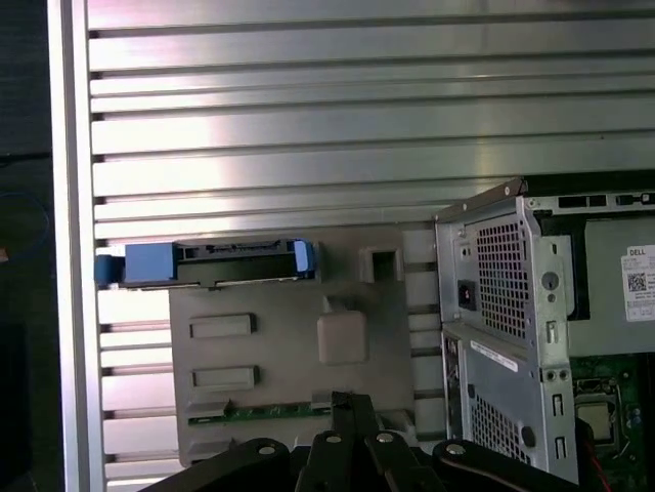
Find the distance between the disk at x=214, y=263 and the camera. 22.4 cm.
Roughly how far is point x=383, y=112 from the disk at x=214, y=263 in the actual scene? 24.4 cm.
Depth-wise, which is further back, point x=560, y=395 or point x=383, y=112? Point x=383, y=112.
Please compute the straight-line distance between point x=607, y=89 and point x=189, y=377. 48.4 cm.
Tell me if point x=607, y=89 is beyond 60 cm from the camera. No.
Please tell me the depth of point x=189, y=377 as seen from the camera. 35.5 cm.
